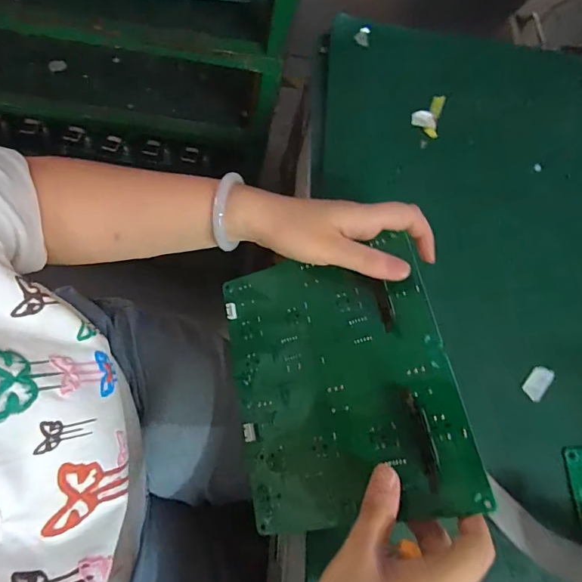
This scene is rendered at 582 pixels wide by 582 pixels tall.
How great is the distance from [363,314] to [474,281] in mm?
137

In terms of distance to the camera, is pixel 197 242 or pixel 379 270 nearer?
pixel 379 270

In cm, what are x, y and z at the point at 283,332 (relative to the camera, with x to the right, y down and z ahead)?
(-0.7, 3.4, 36.3)

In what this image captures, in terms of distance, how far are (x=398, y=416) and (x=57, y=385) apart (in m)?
0.225

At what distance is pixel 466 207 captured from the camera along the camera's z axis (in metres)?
0.448

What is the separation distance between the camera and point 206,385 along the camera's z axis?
19.08 inches

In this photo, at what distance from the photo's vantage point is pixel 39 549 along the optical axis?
24.1cm

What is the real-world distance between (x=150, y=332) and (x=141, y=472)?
16.0cm

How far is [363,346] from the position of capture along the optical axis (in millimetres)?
336

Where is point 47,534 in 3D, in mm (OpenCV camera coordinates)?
(-140, 139, 245)

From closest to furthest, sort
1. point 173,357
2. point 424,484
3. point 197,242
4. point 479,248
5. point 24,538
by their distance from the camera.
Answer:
point 24,538 → point 424,484 → point 197,242 → point 479,248 → point 173,357

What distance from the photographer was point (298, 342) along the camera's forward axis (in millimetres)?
356

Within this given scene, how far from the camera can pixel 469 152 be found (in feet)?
1.511

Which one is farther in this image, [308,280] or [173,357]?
[173,357]

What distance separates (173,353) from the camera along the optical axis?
49.5 cm

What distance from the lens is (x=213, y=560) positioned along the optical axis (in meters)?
0.610

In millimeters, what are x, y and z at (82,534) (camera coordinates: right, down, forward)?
(-127, 146, 261)

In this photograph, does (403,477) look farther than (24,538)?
Yes

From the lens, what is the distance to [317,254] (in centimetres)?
31.8

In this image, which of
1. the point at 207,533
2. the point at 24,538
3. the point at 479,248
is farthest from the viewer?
the point at 207,533

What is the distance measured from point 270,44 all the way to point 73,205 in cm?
24.1

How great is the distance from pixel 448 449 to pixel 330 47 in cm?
40.9
